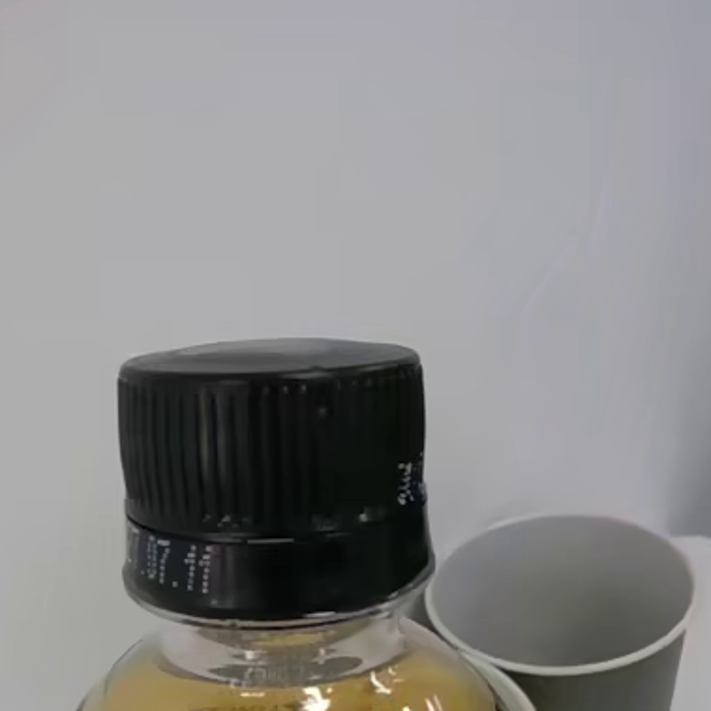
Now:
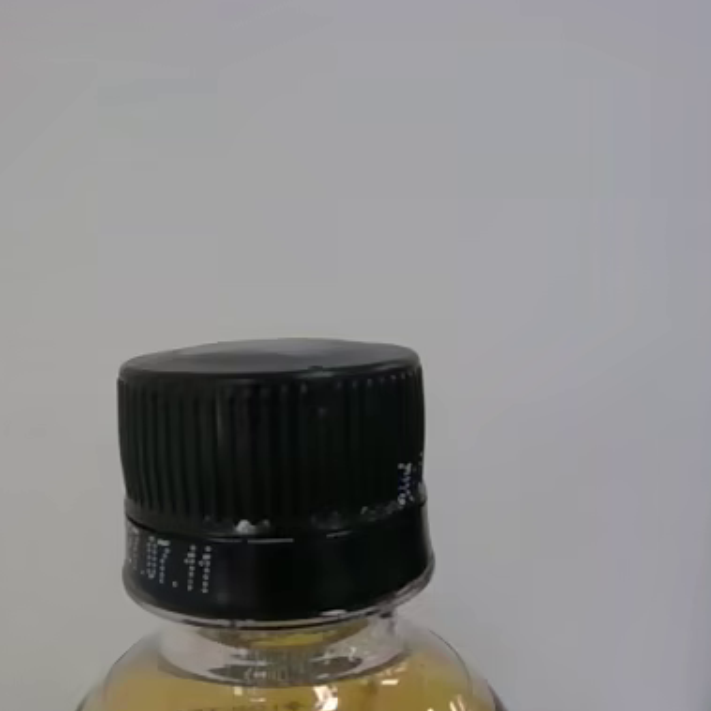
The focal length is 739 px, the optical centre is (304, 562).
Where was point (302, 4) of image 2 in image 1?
[319, 185]
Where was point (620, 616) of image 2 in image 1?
[557, 434]
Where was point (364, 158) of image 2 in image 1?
[356, 238]
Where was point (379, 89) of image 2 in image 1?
[358, 204]
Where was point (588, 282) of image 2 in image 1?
[494, 246]
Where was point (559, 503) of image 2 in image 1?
[497, 374]
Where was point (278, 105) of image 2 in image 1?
[314, 233]
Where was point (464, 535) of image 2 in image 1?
[438, 404]
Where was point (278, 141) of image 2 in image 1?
[317, 248]
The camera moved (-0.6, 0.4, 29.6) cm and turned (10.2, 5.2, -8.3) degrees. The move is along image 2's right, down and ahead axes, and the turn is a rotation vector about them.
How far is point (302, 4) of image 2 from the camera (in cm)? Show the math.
Same point in image 1: (319, 185)
Lens distortion: too large to triangulate
Estimated depth ~ 20.5 cm
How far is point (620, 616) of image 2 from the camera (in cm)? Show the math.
Same point in image 1: (557, 434)
Lens distortion: small
With the camera's turn undone = (557, 434) rotated by (-10.2, -5.2, 8.3) degrees = (488, 600)
Disparity in x = 488 - 620 = -132 px
Pixels from centre = 488 - 304 = 184 px
Depth = (focal length * move right - pixels from centre * move ahead) / disparity = (739 * (-0.6) - 184 * 29.6) / (-132) = (-443.4 - 5446.4) / (-132) = -5889.8 / (-132) = 44.6 cm
